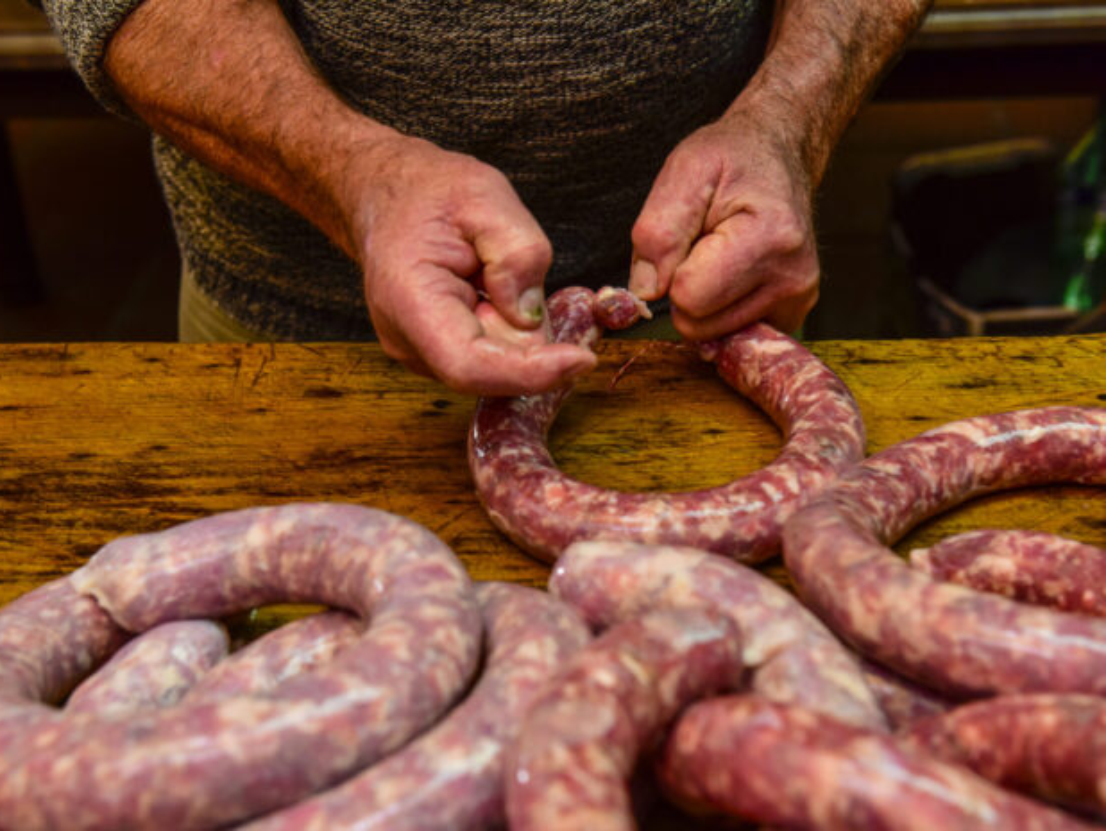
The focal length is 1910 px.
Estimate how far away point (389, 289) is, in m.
0.87
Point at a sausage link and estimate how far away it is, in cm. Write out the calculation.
Pixel: (670, 514)
Opposite edges: (476, 479), (863, 428)
Size in the image = √((863 - 476)² + (479 - 428)²) = 390 px
Real size ≈ 18.0 cm
Distance from the camera = focal length × real size / size in the image = 1910 × 18.0 / 390 = 88.2 cm
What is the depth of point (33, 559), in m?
0.90
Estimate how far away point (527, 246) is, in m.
0.86
